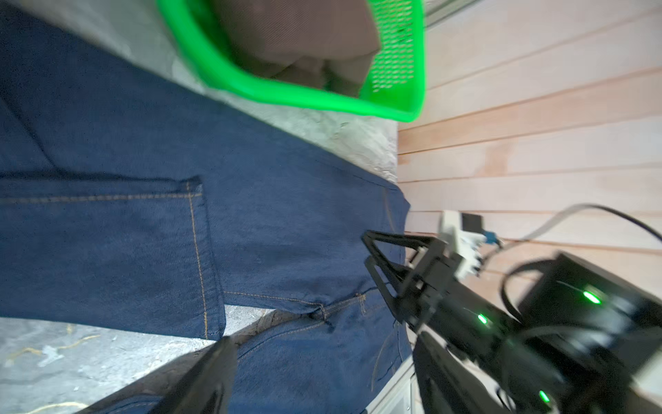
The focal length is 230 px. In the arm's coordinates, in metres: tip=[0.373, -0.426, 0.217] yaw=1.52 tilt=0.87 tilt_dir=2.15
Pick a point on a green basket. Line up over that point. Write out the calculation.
Green basket: pixel (286, 97)
Where the gripper would land: (186, 270)
Gap right in the picture ~ 0.051 m
Gap up in the picture ~ 0.144 m
Picture right, in the arm's axes = (cos(yaw), sin(yaw)) = (cos(1.52), sin(1.52)) = (0.051, 0.999)
Picture up, in the arm's axes = (-sin(yaw), cos(yaw)) = (-0.999, 0.051)
Move = gap right * picture right + gap up * picture up = 0.051 * (0.051, 0.999) + 0.144 * (-0.999, 0.051) = (-0.141, 0.058) m
Target = tip + move = (0.373, -0.426) + (-0.141, 0.058) = (0.232, -0.368) m
Length of the move = sqrt((-0.141)**2 + 0.058**2) = 0.152 m
Lined up already (within 0.02 m)? 0.152 >= 0.02, so no
